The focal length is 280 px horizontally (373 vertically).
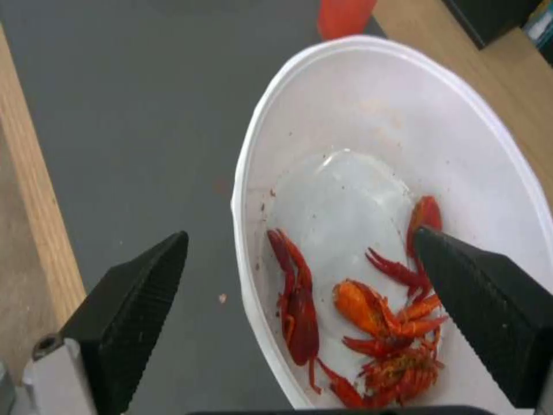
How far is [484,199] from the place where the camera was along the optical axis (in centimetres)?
24.2

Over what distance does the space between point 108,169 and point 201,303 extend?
126 mm

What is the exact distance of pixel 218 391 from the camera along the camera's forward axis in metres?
0.214

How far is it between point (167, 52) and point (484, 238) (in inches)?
13.43

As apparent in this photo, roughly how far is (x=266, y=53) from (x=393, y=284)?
9.30 inches

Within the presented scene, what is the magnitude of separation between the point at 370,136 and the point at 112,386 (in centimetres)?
26.6

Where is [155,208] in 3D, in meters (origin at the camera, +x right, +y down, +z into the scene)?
(-0.108, -0.001, 0.248)

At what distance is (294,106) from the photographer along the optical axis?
22.8cm

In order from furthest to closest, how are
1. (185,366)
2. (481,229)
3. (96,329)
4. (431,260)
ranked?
(481,229)
(185,366)
(431,260)
(96,329)

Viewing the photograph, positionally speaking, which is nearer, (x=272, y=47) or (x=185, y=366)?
(x=185, y=366)

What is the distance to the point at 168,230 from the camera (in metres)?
0.244

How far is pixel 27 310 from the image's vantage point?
0.210 meters

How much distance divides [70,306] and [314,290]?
7.63 inches

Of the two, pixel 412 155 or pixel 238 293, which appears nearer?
pixel 238 293

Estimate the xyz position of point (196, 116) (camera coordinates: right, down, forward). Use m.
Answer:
(-0.082, -0.072, 0.286)

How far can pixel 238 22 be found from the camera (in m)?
0.338

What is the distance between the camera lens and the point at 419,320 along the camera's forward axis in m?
0.232

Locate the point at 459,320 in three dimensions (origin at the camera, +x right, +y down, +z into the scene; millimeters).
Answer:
(63, 29, 95)

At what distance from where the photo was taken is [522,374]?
72mm

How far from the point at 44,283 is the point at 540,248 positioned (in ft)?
1.246

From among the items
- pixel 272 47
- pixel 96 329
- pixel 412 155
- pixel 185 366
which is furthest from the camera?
pixel 272 47

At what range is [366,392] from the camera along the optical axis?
8.64 inches

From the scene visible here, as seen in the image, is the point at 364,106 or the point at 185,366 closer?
the point at 185,366
